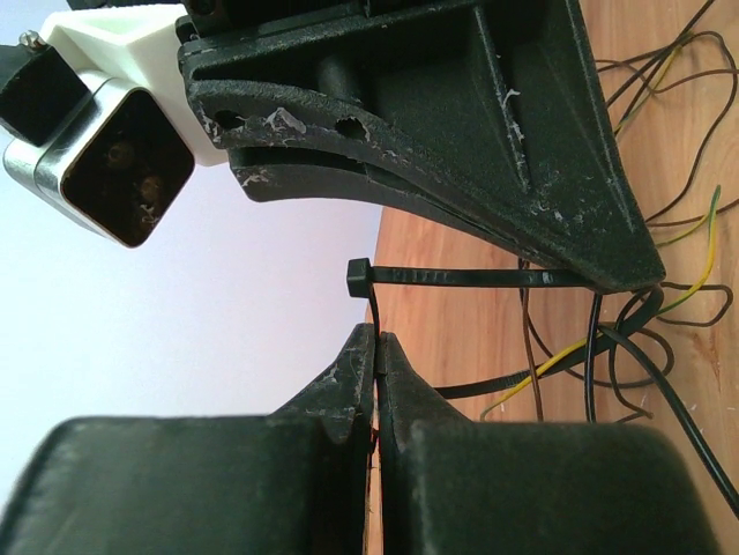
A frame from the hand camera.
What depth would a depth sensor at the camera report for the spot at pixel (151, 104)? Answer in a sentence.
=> The distance from the camera to the spot at pixel (151, 104) is 0.14m.
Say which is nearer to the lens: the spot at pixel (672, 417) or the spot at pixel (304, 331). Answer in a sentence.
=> Looking at the spot at pixel (672, 417) and the spot at pixel (304, 331), what sits nearer the lens is the spot at pixel (672, 417).
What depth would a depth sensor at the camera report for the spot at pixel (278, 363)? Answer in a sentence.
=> The camera's distance to the spot at pixel (278, 363) comes out to 0.64m.
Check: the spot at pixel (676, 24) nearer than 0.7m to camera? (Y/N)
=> Y.
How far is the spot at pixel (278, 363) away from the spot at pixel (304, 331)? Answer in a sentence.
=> The spot at pixel (304, 331) lies at a distance from the spot at pixel (278, 363) of about 0.06m.
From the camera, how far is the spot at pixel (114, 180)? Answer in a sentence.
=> In this image, the depth of the spot at pixel (114, 180) is roughly 0.14m.
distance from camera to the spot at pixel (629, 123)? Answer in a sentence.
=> Along the camera's viewing axis, the spot at pixel (629, 123) is 0.28m out.
